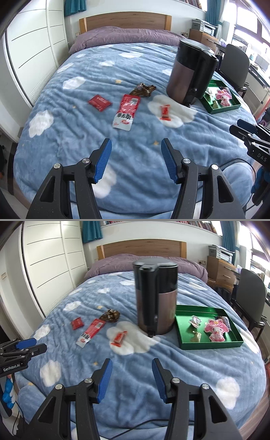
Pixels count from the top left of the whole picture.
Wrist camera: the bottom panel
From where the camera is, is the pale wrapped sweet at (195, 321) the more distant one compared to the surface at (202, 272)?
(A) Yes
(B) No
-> B
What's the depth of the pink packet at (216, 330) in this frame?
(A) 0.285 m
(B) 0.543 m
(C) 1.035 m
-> A
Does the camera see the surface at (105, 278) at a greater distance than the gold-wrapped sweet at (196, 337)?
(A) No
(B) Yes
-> B
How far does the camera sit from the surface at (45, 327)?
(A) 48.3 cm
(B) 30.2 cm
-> A
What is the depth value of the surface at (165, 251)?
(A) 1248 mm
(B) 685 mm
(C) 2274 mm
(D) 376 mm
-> A
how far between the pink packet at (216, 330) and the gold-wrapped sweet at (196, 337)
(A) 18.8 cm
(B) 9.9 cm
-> B
